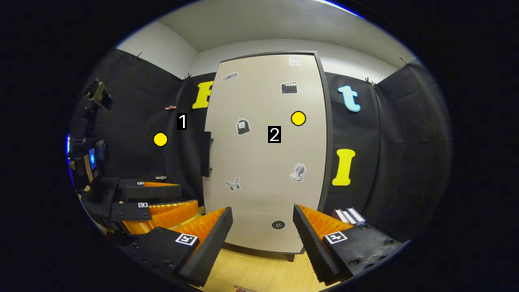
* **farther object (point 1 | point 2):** point 1
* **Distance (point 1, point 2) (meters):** 1.138
